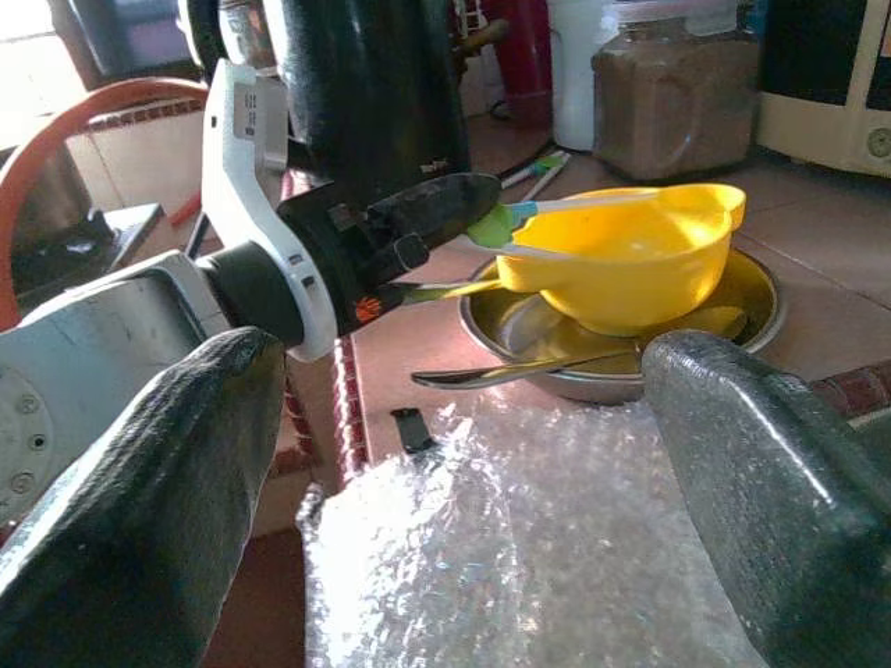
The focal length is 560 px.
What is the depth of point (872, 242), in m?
0.346
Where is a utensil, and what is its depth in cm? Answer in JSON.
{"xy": [721, 320], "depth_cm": 27.5}
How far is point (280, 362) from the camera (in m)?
0.097
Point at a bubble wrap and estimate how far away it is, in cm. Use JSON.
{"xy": [533, 542], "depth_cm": 17.8}
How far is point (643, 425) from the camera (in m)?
0.209
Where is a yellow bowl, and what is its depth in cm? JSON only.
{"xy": [650, 277], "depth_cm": 25.0}
